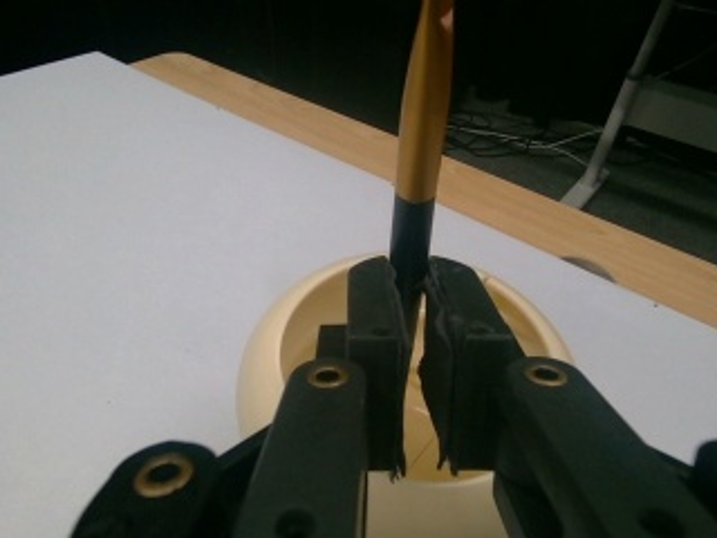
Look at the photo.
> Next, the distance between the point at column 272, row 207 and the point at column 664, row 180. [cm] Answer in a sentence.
The vector from the point at column 272, row 207 to the point at column 664, row 180 has a length of 183.5 cm.
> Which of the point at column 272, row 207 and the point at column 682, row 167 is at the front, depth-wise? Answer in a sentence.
Out of the point at column 272, row 207 and the point at column 682, row 167, closest to the camera is the point at column 272, row 207.
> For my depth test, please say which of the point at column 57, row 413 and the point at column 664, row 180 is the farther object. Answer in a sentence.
Measured from the camera, the farther of the point at column 57, row 413 and the point at column 664, row 180 is the point at column 664, row 180.
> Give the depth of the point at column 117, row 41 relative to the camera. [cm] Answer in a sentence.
The point at column 117, row 41 sits 123.6 cm from the camera.
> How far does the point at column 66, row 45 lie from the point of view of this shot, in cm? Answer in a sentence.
From the viewpoint of this photo, the point at column 66, row 45 is 114.9 cm away.
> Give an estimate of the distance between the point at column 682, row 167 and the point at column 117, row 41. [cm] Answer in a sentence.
Measured point to point, the point at column 682, row 167 and the point at column 117, row 41 are 190.4 cm apart.
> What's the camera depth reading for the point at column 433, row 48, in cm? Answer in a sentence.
The point at column 433, row 48 appears at a camera distance of 7.5 cm.
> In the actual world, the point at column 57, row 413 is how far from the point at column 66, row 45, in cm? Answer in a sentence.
The segment joining the point at column 57, row 413 and the point at column 66, row 45 has a length of 122.7 cm.
